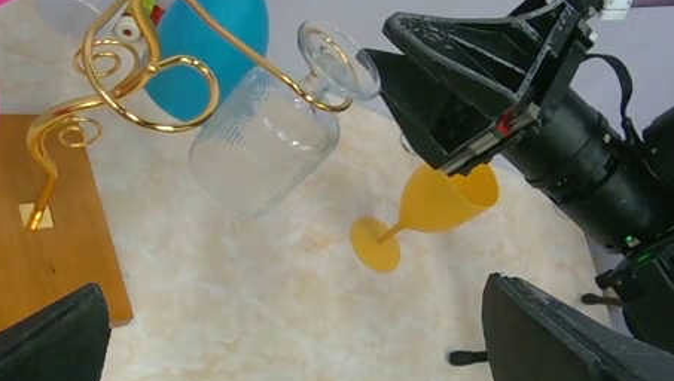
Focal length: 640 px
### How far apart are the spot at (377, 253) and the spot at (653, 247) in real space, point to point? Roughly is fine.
433mm.

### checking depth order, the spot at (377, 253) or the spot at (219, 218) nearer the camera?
The spot at (219, 218).

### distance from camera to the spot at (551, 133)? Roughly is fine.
362mm.

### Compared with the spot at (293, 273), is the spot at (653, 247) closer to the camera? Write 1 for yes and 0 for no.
1

